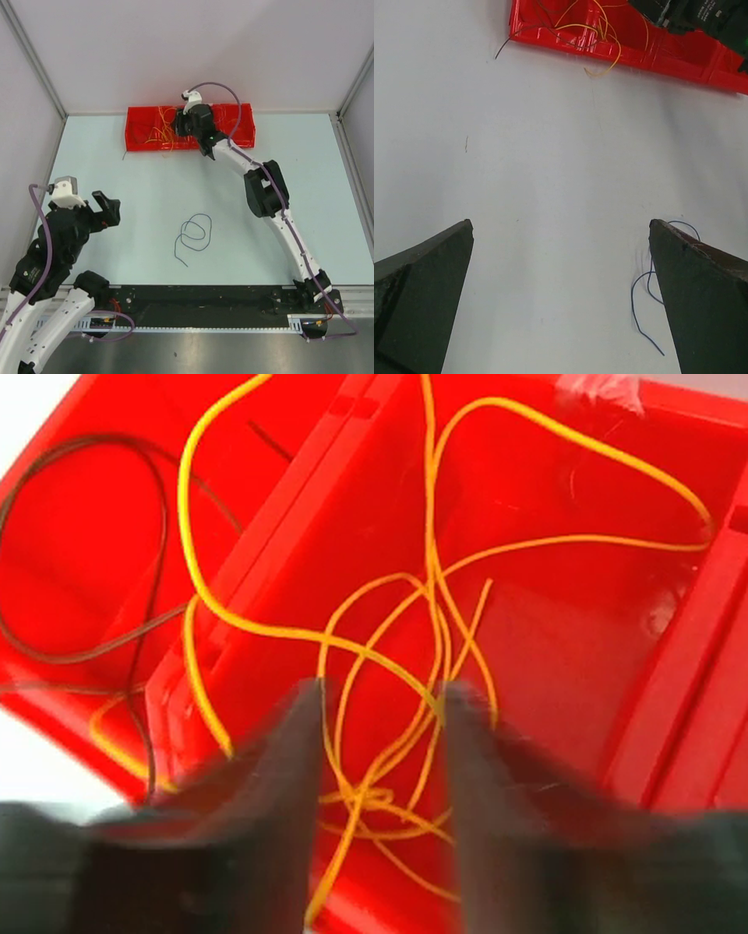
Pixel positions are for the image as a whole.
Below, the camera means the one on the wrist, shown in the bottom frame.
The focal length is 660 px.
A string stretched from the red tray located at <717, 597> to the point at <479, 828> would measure 8.7 cm.
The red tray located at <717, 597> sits 15.0 cm from the camera.
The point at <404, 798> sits 23.3 cm from the camera.
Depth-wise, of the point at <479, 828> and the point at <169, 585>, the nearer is the point at <479, 828>.
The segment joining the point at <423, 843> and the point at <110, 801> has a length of 13.1 cm.
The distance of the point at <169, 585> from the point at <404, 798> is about 14.7 cm.
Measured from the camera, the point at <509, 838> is 8.2 cm away.
